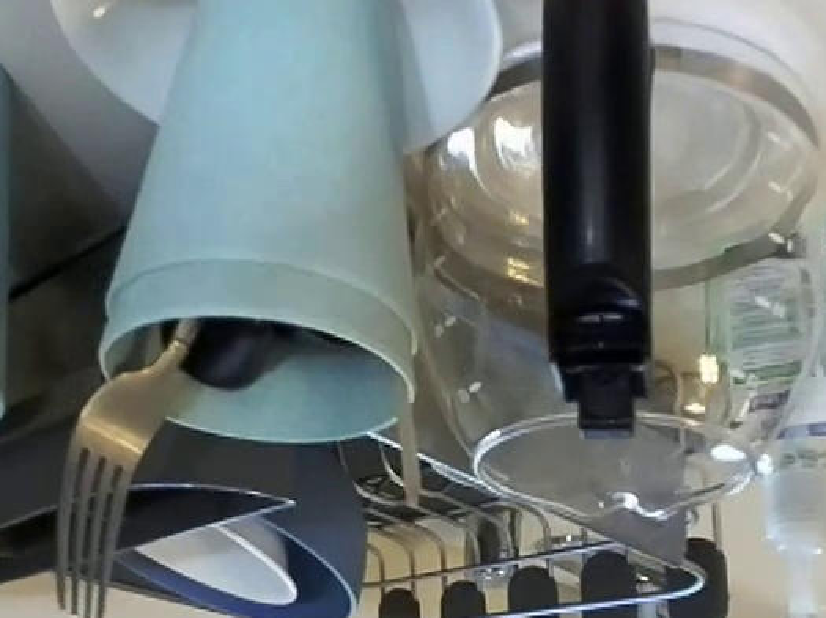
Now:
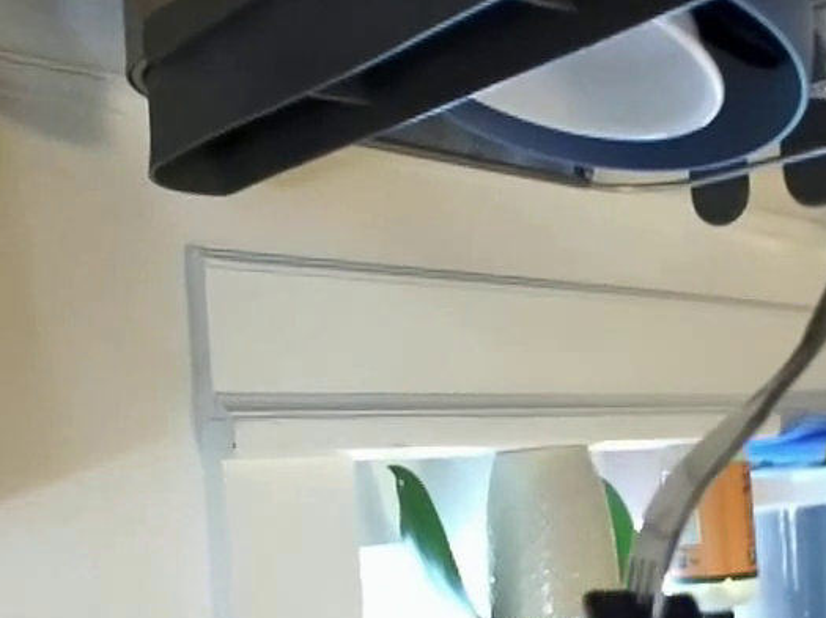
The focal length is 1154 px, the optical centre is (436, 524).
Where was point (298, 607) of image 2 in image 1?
out of view
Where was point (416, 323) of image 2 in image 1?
out of view
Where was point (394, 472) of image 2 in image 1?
out of view
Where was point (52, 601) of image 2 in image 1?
out of view
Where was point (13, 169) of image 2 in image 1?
out of view
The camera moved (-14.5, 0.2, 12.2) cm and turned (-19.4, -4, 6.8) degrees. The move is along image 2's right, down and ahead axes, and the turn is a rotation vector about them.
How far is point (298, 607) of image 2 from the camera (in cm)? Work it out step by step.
Match in image 1: out of view, so can't triangulate
Depth by eye ≈ 61.3 cm
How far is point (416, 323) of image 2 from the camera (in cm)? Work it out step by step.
Match in image 1: out of view, so can't triangulate
Depth by eye ≈ 65.1 cm
